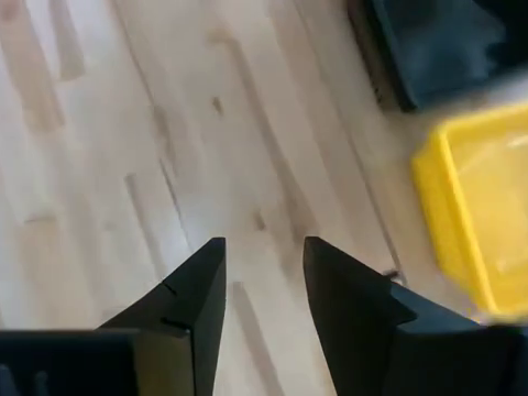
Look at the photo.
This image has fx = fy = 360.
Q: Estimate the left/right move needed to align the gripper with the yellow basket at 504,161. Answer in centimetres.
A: right: 29.6
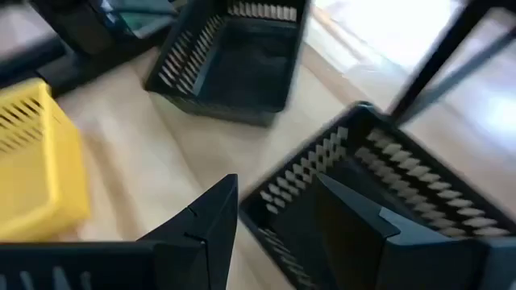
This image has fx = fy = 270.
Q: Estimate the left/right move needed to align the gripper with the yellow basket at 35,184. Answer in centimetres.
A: left: 20.6
